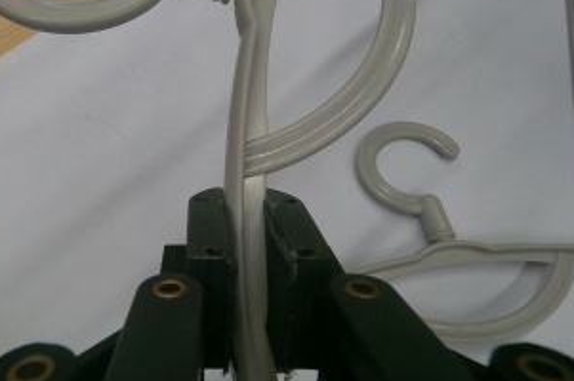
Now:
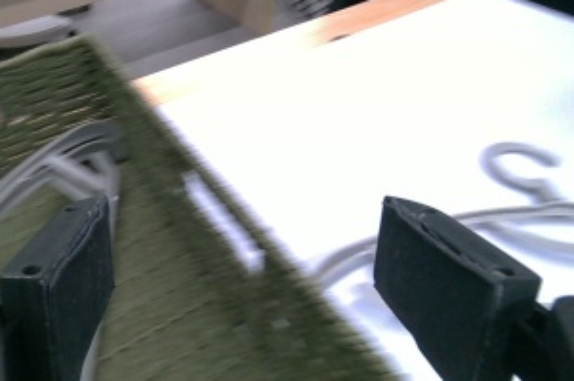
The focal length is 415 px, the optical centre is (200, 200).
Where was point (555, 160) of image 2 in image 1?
[451, 151]
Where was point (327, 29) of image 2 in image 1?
out of view
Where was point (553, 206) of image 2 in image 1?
[438, 250]
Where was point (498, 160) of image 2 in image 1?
[376, 160]
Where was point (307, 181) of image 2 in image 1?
[93, 243]
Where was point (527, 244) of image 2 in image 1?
hidden
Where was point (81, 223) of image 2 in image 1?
on the gripper
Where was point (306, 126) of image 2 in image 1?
[104, 132]
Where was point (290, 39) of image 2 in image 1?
out of view
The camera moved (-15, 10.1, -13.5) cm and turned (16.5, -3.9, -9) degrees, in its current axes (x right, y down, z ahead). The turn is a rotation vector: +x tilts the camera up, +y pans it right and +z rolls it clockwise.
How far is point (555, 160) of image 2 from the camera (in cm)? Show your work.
Match in image 1: (451, 151)
Lens distortion: small
With the camera's turn undone = (451, 151) rotated by (-16.5, 3.9, 9) degrees = (493, 317)
Parallax in y = 317 - 160 = 157 px
Pixels from centre = 317 - 200 = 117 px
Depth = (focal length * move down - pixels from centre * move ahead) / parallax = (415 * 10.1 - 117 * (-13.5)) / 157 = (4191.5 - (-1579.5)) / 157 = 5771 / 157 = 36.8 cm
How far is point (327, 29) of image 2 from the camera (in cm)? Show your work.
Match in image 1: out of view, so can't triangulate
Depth: about 59.1 cm
